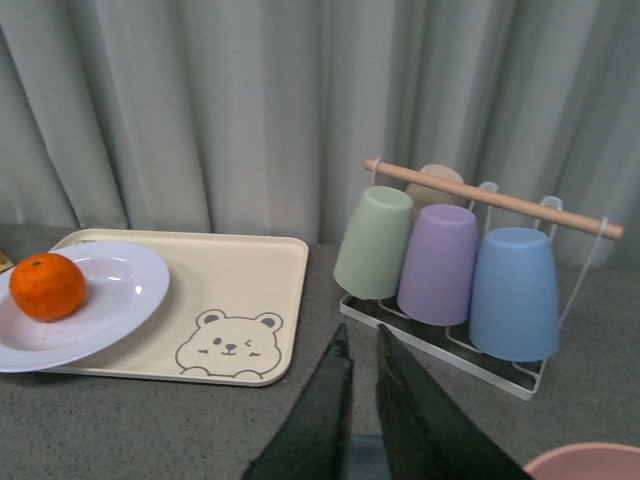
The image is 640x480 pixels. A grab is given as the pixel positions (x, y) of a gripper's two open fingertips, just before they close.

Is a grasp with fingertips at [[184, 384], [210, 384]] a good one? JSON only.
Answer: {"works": false, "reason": "too_narrow"}

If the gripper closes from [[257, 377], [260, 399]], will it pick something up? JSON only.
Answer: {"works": true}

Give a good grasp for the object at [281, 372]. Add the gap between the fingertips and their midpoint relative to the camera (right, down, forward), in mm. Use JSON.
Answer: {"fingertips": [[192, 395], [202, 374]], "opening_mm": 26, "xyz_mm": [-125, 141, 401]}

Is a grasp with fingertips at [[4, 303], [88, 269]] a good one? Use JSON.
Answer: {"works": true}

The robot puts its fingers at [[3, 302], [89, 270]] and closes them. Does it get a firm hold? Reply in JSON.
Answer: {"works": true}

